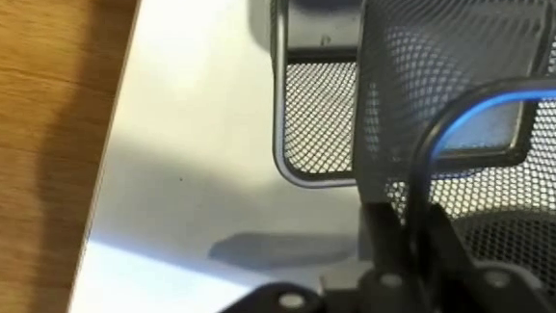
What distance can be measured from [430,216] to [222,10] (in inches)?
9.08

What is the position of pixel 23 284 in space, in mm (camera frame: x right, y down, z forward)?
(-466, 235, 1288)

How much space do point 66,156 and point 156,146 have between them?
837 mm

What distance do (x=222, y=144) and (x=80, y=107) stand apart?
801 millimetres

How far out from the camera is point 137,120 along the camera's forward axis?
38.4 cm

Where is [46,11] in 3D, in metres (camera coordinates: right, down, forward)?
(-0.346, -0.217, 1.062)

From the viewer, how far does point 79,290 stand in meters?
0.430

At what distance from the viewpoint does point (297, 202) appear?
0.423 meters

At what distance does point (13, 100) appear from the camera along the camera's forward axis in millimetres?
1119

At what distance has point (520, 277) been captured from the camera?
12.9 centimetres

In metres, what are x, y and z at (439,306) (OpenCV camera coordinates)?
(0.032, 0.029, 0.137)

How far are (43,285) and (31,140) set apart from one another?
0.990 ft

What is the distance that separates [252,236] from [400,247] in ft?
0.952

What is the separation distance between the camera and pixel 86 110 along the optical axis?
1.146 m

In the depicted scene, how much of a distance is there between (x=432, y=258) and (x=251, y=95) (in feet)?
0.826

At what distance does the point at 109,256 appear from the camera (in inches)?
16.60

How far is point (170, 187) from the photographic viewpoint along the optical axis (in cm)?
40.6

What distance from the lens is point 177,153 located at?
39.7cm

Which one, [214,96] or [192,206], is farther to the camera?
[192,206]
